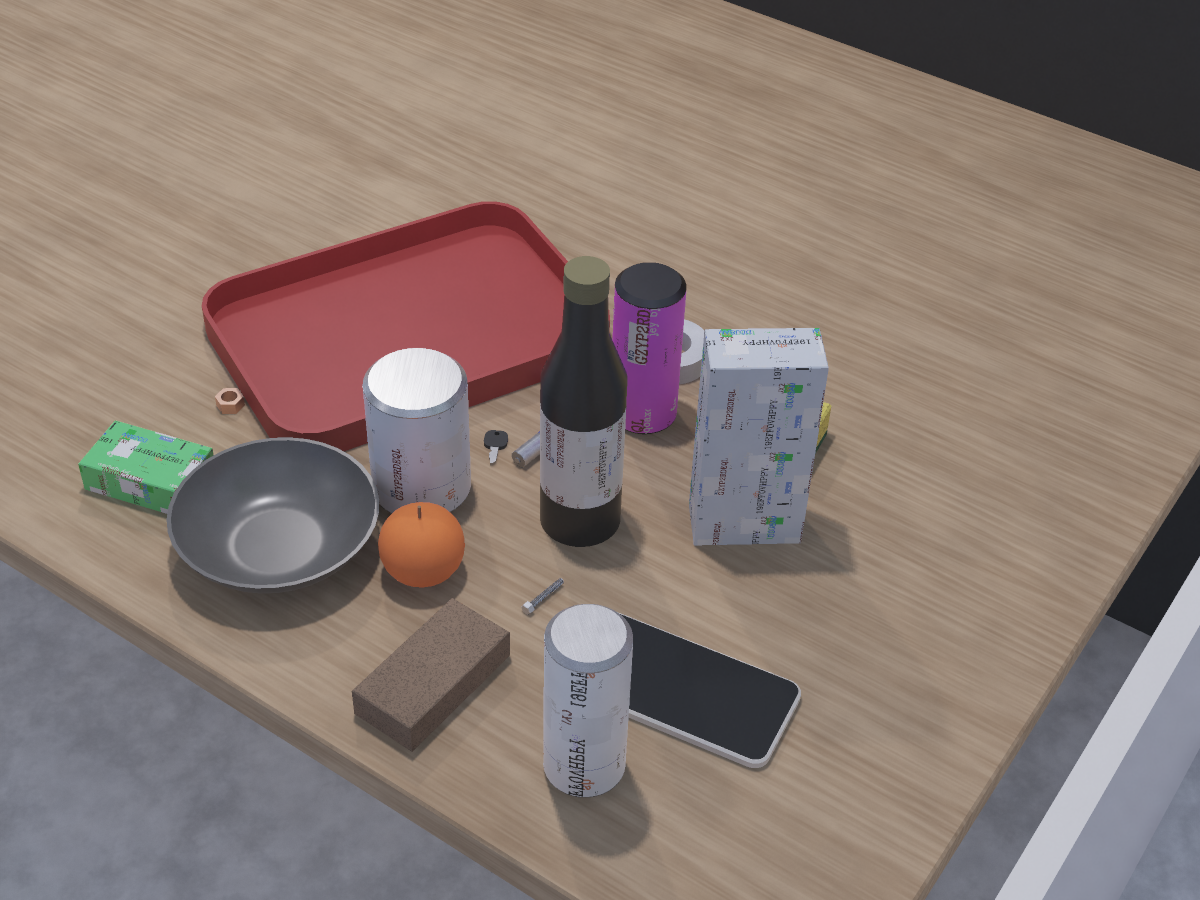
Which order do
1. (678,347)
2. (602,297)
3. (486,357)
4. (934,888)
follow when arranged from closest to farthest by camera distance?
(602,297), (678,347), (486,357), (934,888)

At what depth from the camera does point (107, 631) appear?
195.6 cm

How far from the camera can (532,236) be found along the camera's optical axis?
1.49m

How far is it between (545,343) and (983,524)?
384mm

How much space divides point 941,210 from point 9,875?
1.13m

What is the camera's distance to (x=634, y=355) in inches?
50.27

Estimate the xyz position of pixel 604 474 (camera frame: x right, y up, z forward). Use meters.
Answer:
(0.003, -0.017, 1.202)

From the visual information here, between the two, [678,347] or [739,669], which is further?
[678,347]

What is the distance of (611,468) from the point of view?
1.20 meters

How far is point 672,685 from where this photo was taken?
114.7cm

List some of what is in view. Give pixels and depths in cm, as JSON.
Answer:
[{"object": "tray", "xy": [384, 304], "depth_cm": 143.8}, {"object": "can", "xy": [418, 429], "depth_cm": 119.4}]

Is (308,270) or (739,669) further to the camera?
(308,270)

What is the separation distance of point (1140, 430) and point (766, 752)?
0.46 m

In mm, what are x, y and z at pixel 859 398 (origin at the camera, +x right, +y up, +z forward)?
(208, 41, 1373)

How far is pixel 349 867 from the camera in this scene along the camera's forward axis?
1741 mm

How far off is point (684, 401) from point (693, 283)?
15.2 centimetres

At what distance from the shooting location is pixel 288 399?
134.9 centimetres

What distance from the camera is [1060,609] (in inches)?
47.88
